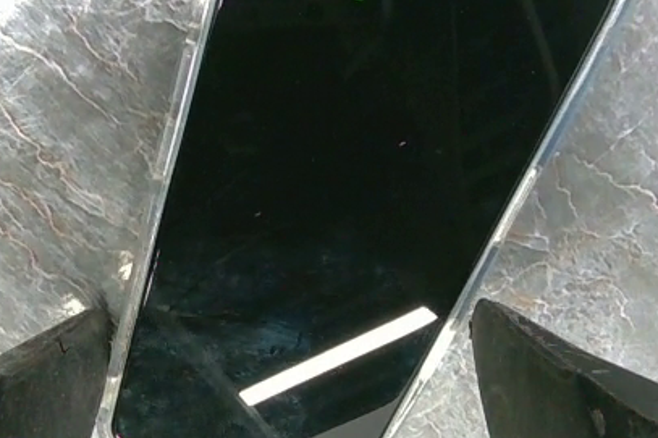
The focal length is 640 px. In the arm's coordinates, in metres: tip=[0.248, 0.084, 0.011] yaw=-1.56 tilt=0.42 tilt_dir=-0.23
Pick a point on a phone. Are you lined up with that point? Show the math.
Phone: at (413, 12)
Going straight down, the gripper lands at: (288, 320)
Gap right in the image ~ 0.025 m
Gap up in the image ~ 0.069 m
Image right, in the arm's axes = (cos(yaw), sin(yaw)) = (cos(-1.56), sin(-1.56)) = (0.011, -1.000)
Image up, in the arm's axes = (-sin(yaw), cos(yaw)) = (1.000, 0.011)
Move = gap right * image right + gap up * image up = 0.025 * (0.011, -1.000) + 0.069 * (1.000, 0.011) = (0.069, -0.024) m
Target = tip + move = (0.248, 0.084) + (0.069, -0.024) = (0.317, 0.060) m
Distance to move = sqrt(0.069**2 + (-0.024)**2) = 0.073 m
Lined up (within 0.02 m)? 0.073 >= 0.02, so no
